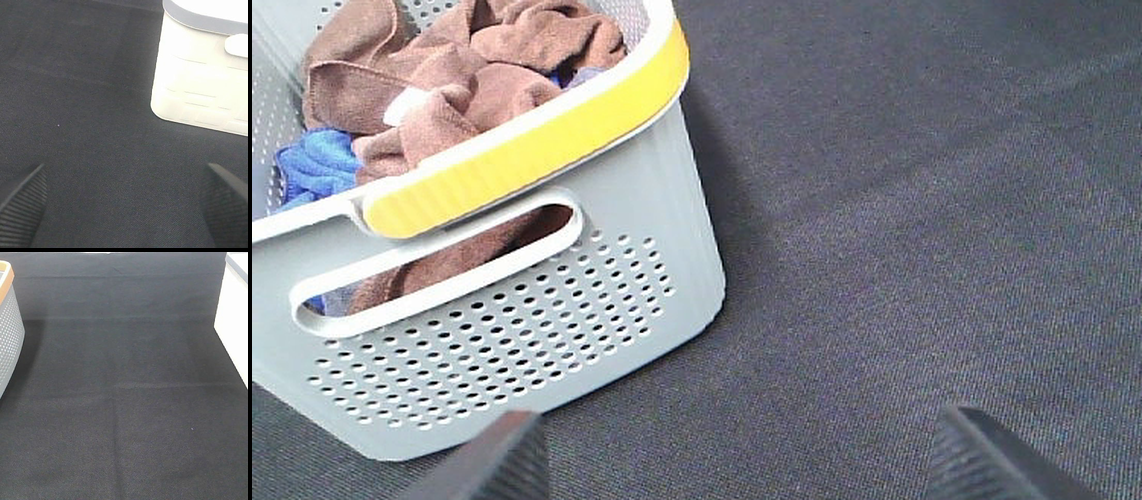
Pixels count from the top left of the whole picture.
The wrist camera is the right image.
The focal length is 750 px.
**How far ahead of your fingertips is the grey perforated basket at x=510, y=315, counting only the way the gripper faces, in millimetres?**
The approach-axis offset between the TCP and the grey perforated basket at x=510, y=315 is 223 millimetres.

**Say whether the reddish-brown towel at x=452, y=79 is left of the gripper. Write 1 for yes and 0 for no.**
1

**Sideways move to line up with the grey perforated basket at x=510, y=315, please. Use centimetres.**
With respect to the gripper tips, the lateral displacement of the grey perforated basket at x=510, y=315 is 10.3 centimetres left.

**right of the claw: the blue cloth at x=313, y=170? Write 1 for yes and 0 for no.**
0

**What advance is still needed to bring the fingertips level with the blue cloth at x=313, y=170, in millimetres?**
Along the tool axis, the blue cloth at x=313, y=170 sits beyond the tool tip by 361 millimetres.

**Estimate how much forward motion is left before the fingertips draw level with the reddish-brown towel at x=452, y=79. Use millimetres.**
In the pointing direction, the distance still to close between the jaws and the reddish-brown towel at x=452, y=79 is 401 millimetres.

